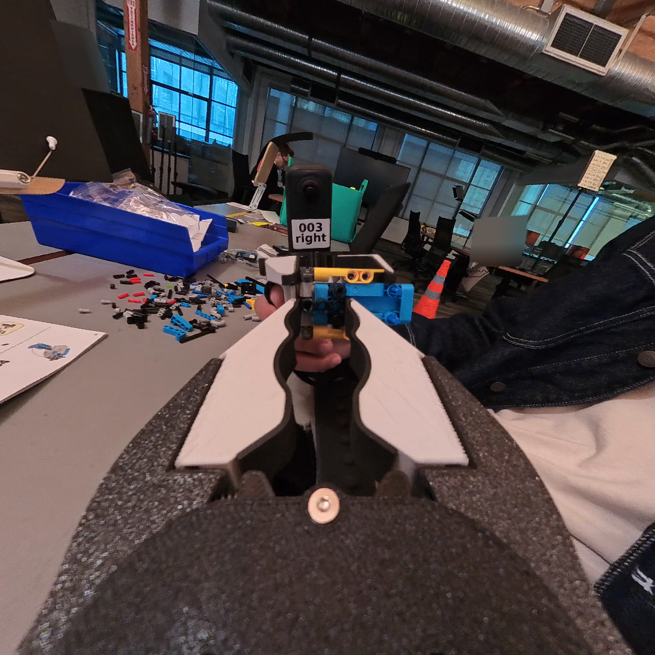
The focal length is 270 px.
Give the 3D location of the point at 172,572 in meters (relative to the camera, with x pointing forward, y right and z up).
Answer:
(0.043, -0.024, -0.039)

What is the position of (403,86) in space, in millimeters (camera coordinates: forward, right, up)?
(4232, 1174, 3717)

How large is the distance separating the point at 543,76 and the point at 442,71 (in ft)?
5.445

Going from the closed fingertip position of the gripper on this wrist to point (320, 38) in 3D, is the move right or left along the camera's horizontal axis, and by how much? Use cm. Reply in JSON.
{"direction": "left", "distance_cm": 9.7}

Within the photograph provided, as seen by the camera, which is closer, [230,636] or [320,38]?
[230,636]

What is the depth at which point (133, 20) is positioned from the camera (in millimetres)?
2962

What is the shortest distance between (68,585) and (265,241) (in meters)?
1.056

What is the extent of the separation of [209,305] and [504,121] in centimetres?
582.6

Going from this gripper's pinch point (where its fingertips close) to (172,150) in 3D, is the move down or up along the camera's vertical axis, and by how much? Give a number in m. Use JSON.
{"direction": "up", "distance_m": 2.266}

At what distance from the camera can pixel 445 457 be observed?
6.4cm

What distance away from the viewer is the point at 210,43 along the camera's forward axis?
4352 mm

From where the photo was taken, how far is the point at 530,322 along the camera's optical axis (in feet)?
1.141

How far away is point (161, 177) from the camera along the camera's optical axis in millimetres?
3773

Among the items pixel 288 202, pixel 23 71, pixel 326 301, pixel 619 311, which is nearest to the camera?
pixel 326 301

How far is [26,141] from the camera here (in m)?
0.359

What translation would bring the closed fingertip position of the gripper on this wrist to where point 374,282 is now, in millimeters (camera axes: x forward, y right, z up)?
(0, 26, 11)

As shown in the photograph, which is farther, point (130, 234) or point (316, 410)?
point (130, 234)

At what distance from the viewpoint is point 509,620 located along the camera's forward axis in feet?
0.128

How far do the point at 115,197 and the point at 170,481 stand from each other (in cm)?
68.2

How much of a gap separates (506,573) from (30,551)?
0.246m

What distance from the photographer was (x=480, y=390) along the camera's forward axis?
1.196 ft

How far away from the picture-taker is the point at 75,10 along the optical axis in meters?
3.610

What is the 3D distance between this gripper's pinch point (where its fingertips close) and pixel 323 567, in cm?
12.1

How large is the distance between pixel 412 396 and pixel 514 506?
32 mm

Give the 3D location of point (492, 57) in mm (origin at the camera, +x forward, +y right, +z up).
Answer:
(2845, 1708, 2792)

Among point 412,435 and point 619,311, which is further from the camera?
point 619,311

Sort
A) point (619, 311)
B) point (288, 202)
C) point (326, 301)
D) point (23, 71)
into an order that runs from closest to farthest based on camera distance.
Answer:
point (326, 301) → point (288, 202) → point (619, 311) → point (23, 71)
